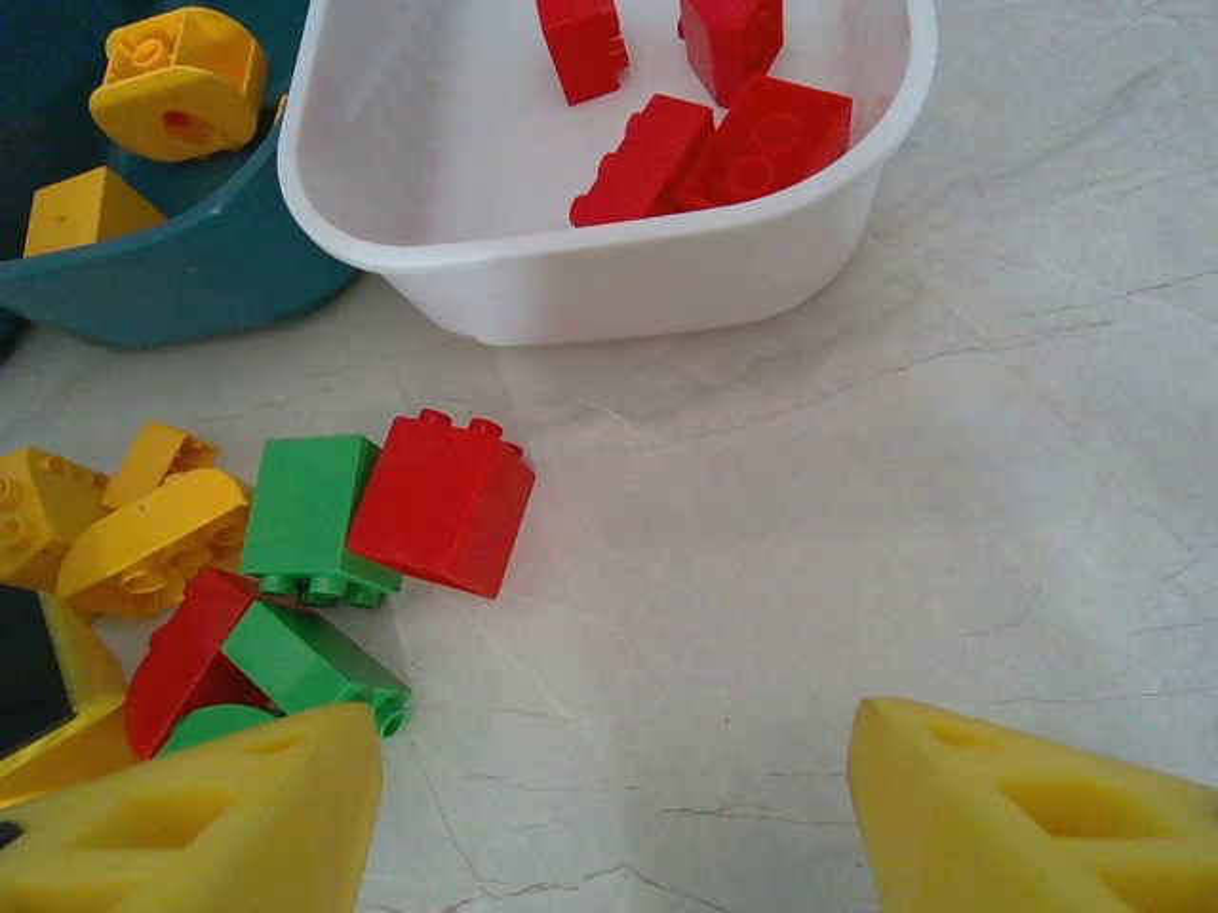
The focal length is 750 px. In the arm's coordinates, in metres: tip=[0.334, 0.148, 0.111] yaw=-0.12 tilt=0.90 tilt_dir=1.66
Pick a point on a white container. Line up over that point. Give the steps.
White container: pixel (438, 156)
Where the gripper would land: (711, 762)
Gap right in the picture: about -0.082 m
Gap up in the picture: about 0.200 m
Picture right, in the arm's axes = (cos(yaw), sin(yaw)) = (cos(-0.12), sin(-0.12)) = (0.993, -0.120)
Picture up, in the arm's axes = (-sin(yaw), cos(yaw)) = (0.120, 0.993)
Move = gap right * picture right + gap up * picture up = -0.082 * (0.993, -0.120) + 0.200 * (0.120, 0.993) = (-0.057, 0.208) m
Goal = tip + move = (0.334, 0.148) + (-0.057, 0.208) = (0.277, 0.356) m
Distance to move = sqrt((-0.057)^2 + 0.208^2) = 0.216 m
Lined up before the move (within 0.02 m)? 0.216 >= 0.02, so no
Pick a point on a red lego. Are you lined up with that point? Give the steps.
Red lego: pixel (446, 495)
Where the gripper would land: (711, 762)
Gap right in the picture: about -0.059 m
Gap up in the picture: about 0.062 m
Picture right, in the arm's axes = (cos(yaw), sin(yaw)) = (cos(-0.12), sin(-0.12)) = (0.993, -0.120)
Picture up, in the arm's axes = (-sin(yaw), cos(yaw)) = (0.120, 0.993)
Move = gap right * picture right + gap up * picture up = -0.059 * (0.993, -0.120) + 0.062 * (0.120, 0.993) = (-0.051, 0.069) m
Goal = tip + move = (0.334, 0.148) + (-0.051, 0.069) = (0.283, 0.217) m
Distance to move = sqrt((-0.051)^2 + 0.069^2) = 0.086 m
Lined up (within 0.02 m)? 0.086 >= 0.02, so no
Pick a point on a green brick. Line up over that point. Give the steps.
Green brick: pixel (311, 485)
Where the gripper would land: (711, 762)
Gap right in the picture: about -0.100 m
Gap up in the picture: about 0.070 m
Picture right, in the arm's axes = (cos(yaw), sin(yaw)) = (cos(-0.12), sin(-0.12)) = (0.993, -0.120)
Picture up, in the arm's axes = (-sin(yaw), cos(yaw)) = (0.120, 0.993)
Move = gap right * picture right + gap up * picture up = -0.100 * (0.993, -0.120) + 0.070 * (0.120, 0.993) = (-0.091, 0.082) m
Goal = tip + move = (0.334, 0.148) + (-0.091, 0.082) = (0.243, 0.230) m
Distance to move = sqrt((-0.091)^2 + 0.082^2) = 0.122 m
Lined up before the move (within 0.02 m)? 0.122 >= 0.02, so no
